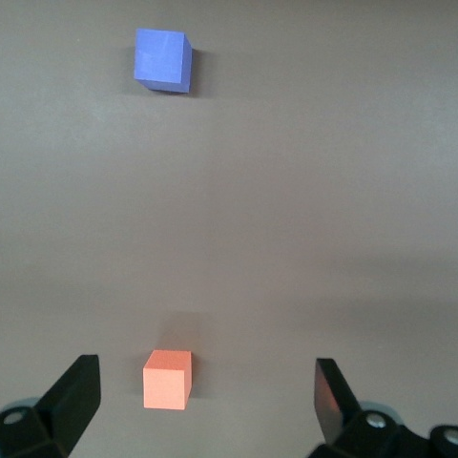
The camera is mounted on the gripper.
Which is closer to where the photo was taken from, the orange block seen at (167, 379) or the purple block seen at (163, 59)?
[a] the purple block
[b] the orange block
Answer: a
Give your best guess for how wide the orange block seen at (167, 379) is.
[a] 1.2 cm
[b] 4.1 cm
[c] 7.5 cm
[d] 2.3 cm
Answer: c
